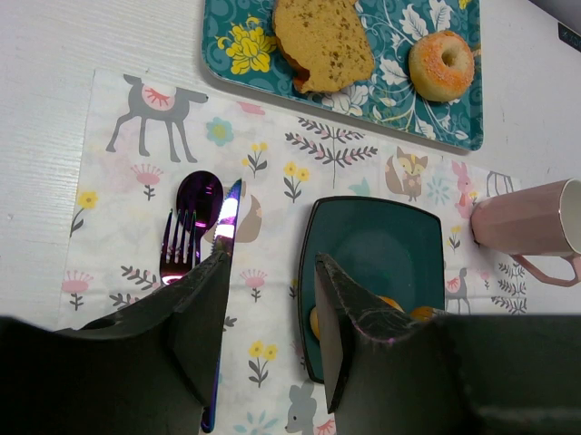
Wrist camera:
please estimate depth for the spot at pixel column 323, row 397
34.2 cm
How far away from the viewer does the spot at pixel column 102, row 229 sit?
27.5 cm
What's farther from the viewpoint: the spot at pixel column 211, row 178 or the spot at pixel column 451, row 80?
The spot at pixel column 451, row 80
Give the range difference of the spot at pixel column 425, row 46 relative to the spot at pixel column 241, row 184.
8.7 cm
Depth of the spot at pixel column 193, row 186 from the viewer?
29.4 cm
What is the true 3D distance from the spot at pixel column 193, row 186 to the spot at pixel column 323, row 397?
23.4 cm
